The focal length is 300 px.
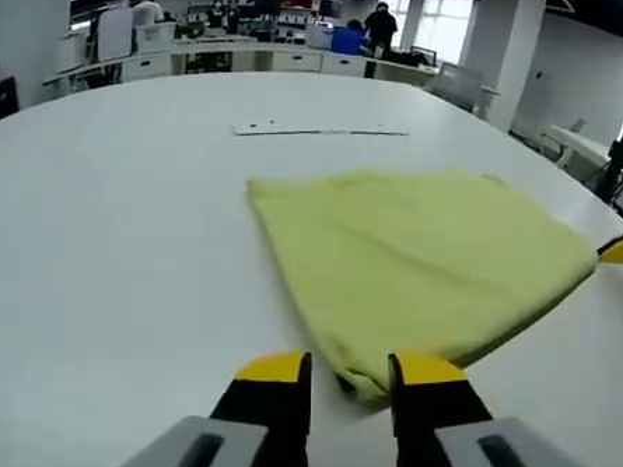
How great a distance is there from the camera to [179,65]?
6.483 ft

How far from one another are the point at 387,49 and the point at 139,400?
9.640 ft

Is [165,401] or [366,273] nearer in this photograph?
[165,401]

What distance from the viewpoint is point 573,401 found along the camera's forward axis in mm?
117

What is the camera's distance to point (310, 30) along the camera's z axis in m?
2.43

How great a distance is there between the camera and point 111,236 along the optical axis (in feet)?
0.68

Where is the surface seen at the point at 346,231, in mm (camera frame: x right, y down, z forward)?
(28, -2, 233)

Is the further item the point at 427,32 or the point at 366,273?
the point at 427,32

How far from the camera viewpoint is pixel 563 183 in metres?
0.45

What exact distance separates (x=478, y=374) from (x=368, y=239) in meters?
0.13

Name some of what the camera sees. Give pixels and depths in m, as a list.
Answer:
- yellow garment [417,257]: 0.218 m

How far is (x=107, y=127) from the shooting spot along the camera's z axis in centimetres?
39.8

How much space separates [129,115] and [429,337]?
58.0cm

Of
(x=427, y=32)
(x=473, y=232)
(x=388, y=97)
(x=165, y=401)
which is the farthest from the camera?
(x=427, y=32)

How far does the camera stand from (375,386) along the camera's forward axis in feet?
0.44

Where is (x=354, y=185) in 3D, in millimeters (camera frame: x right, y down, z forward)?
(44, -49, 295)

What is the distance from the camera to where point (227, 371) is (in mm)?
142

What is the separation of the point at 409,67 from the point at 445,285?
2.80 m
